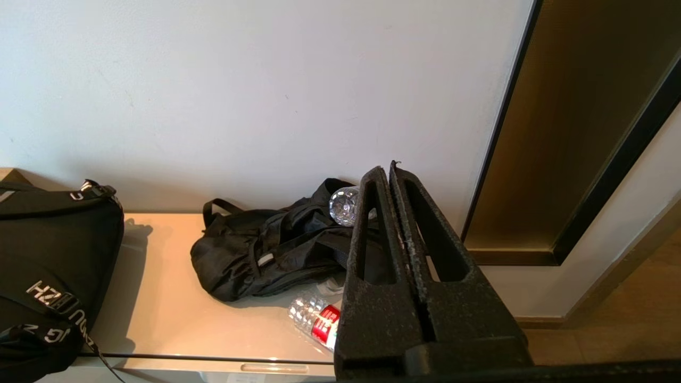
Say the depth of the point at (226, 247).
Answer:
647 mm
What's the extra depth of the point at (540, 274) beyond the point at (385, 147)?
Answer:
389 mm
Range to the point at (199, 346)?
Answer:
610 mm
Compute the depth of the point at (149, 354) in camera coordinates.
Answer:
604 mm
distance camera the point at (655, 107)
Answer:
612 mm
Where along the depth axis is the point at (21, 357), counting from the camera?
Answer:
476 mm
Next, the distance between the point at (149, 354) and the point at (21, 357).
Answer:
175 mm
what's the real distance the point at (655, 107) to the point at (226, 247)
Answer:
823 mm
